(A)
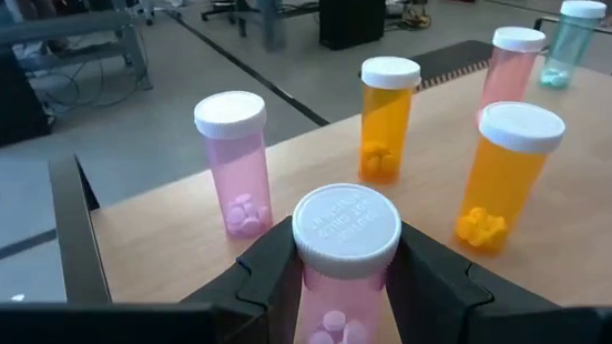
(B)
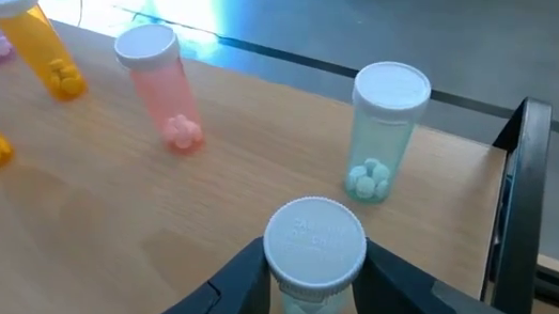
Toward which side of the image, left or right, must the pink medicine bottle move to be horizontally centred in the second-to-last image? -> Left.
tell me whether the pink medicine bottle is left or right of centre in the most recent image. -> Left.
